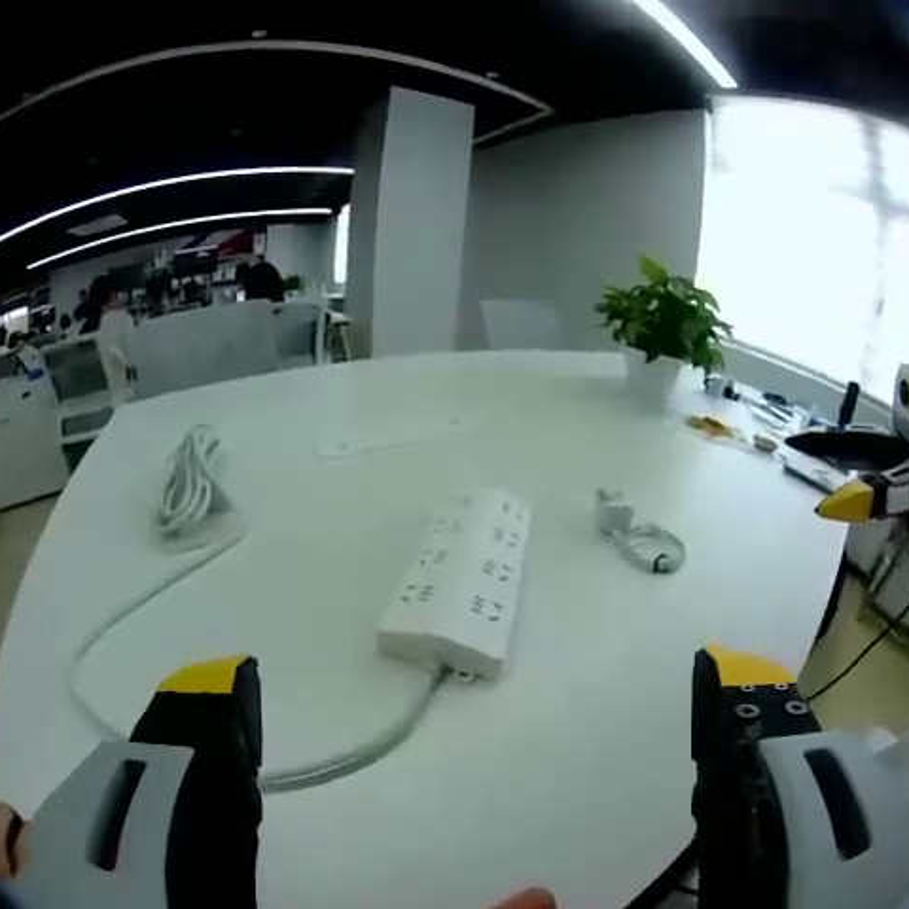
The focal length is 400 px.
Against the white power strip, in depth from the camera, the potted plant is farther.
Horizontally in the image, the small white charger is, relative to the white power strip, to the right.
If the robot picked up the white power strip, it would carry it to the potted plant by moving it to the right in the frame.
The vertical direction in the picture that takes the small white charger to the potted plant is up.
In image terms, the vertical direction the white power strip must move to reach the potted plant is up.
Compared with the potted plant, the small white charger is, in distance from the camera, closer.
